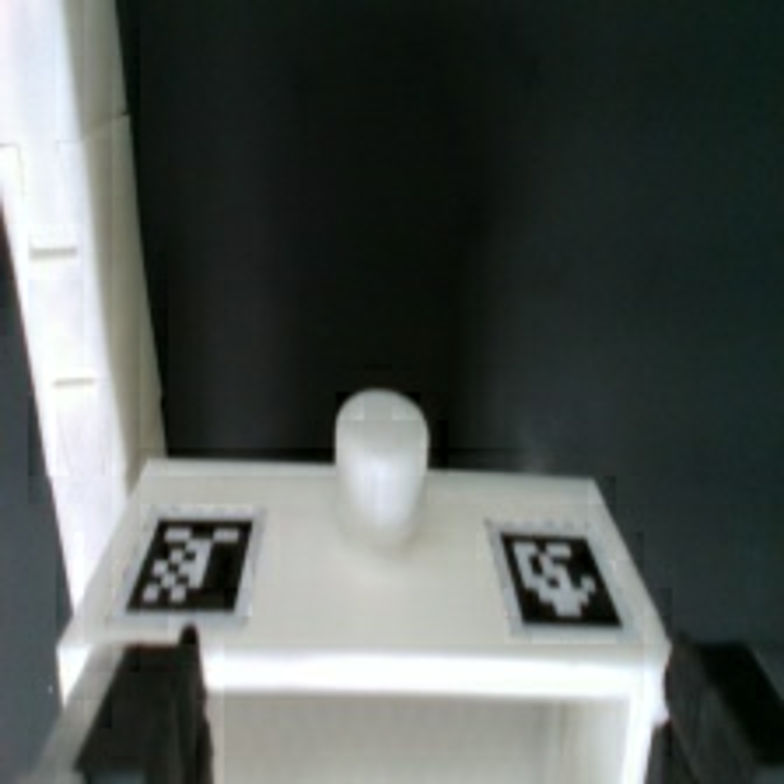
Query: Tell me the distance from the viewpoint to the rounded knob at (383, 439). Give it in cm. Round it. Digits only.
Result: 11
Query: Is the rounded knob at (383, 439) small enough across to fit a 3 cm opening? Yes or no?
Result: Yes.
